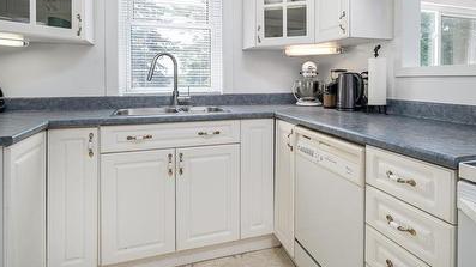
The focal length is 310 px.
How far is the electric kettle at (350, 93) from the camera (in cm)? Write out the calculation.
Edge pixels: (350, 71), (350, 110)
Physical size ≈ 25.7 cm
Size in the image = 110 - 71 = 39 px
Depth = focal length * physical size / size in the image = 310 * 25.7 / 39 = 204.3 cm
